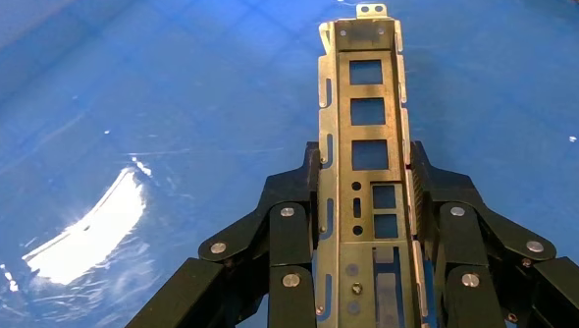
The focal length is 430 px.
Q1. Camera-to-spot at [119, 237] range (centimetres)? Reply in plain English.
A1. Roughly 18.2 cm.

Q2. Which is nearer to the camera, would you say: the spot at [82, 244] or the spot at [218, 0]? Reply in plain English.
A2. Going with the spot at [82, 244].

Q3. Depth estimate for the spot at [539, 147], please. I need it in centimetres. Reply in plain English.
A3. 15.8 cm.

